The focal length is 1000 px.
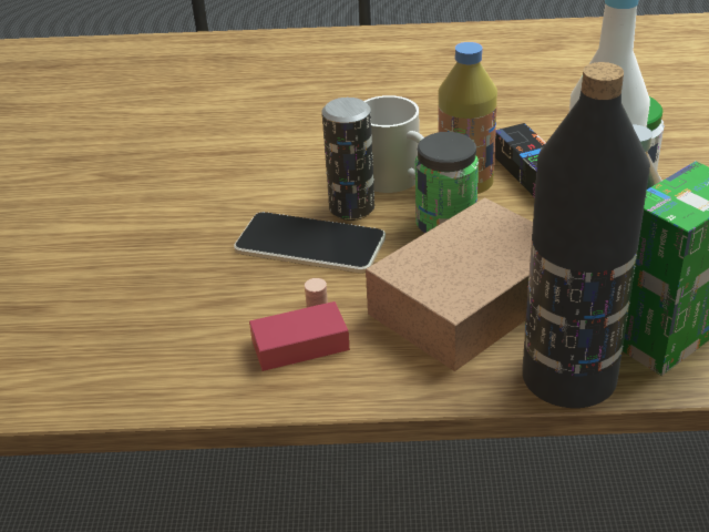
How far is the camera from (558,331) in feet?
2.780

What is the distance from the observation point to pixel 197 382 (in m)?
0.946

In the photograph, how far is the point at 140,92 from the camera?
1.423 metres

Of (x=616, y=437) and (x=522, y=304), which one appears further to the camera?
(x=616, y=437)

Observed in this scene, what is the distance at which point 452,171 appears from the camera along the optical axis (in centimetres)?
105.2

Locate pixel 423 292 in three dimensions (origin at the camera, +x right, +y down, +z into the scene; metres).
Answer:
(0.066, 0.025, 0.944)

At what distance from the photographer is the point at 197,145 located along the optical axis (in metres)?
1.297

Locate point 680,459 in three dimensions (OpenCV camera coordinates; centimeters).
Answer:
(61.7, 36.6, 187.4)

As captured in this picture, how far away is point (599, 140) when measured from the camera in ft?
2.452

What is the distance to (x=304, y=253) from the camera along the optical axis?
3.566 feet

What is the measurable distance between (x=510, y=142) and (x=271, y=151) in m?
0.304

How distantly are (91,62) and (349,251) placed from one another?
0.641 metres

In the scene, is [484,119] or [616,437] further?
[616,437]

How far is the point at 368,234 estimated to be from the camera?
3.638ft

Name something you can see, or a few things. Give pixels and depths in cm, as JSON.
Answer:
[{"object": "jar", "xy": [444, 177], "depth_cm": 105.4}, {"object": "box", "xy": [686, 264], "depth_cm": 84.5}, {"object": "cylinder", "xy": [316, 292], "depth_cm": 99.2}]

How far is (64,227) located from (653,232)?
66.7 cm

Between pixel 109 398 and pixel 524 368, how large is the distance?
0.386m
